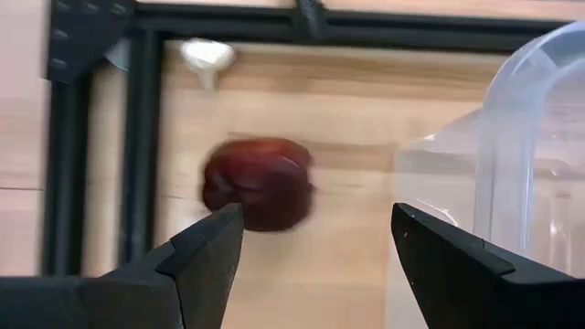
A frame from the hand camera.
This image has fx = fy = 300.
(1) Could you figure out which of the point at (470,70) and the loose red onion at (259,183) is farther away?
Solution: The point at (470,70).
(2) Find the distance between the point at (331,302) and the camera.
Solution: 229 mm.
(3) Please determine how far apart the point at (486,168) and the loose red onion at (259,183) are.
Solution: 180 mm.
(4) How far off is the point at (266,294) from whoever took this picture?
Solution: 229 mm.
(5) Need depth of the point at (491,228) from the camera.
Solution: 229 mm.
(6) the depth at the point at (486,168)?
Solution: 229 mm.
